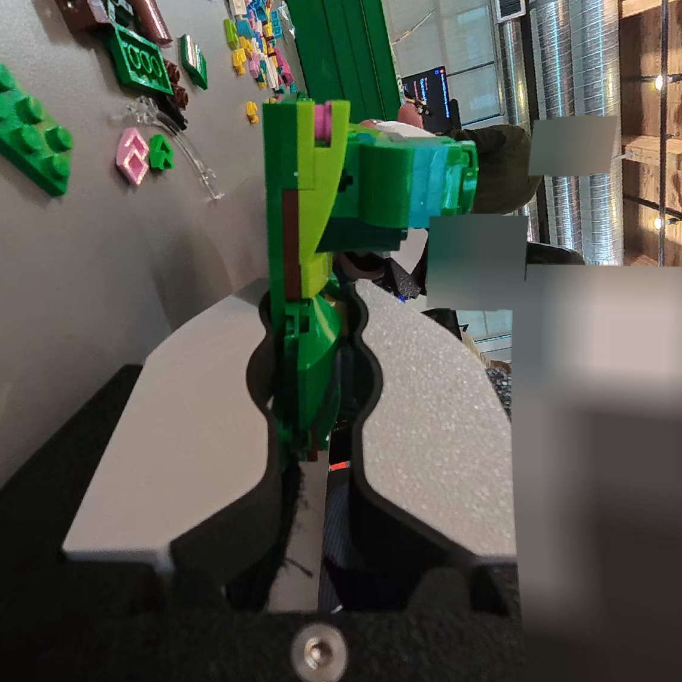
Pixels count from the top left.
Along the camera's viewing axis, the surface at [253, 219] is 26 cm out.
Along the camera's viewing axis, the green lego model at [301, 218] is 10 cm out.
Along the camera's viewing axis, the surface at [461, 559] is 7 cm out.
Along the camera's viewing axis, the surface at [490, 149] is 125 cm out.
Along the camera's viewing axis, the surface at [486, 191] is 129 cm out.
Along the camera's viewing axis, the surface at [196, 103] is 20 cm out.
